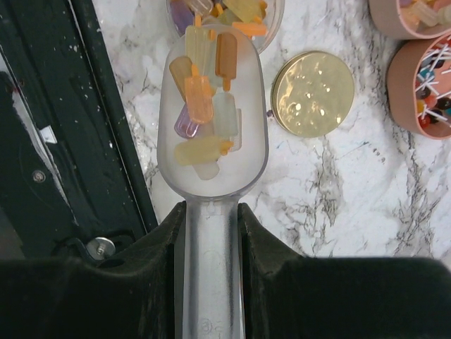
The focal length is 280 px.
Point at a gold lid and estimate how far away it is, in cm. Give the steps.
Location: (312, 93)
Opposite edges: (299, 135), (326, 53)
Size in pixels = sqrt((326 - 299)^2 + (135 - 53)^2) = 86 px
True size: about 8.1 cm
Depth = focal length * true size / size in pixels = 280 * 8.1 / 86 = 26.4 cm
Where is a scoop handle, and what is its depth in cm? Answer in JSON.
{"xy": [212, 306], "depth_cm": 11.7}
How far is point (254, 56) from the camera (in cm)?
14.6
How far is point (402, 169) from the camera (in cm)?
33.8
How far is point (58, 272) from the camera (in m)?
0.034
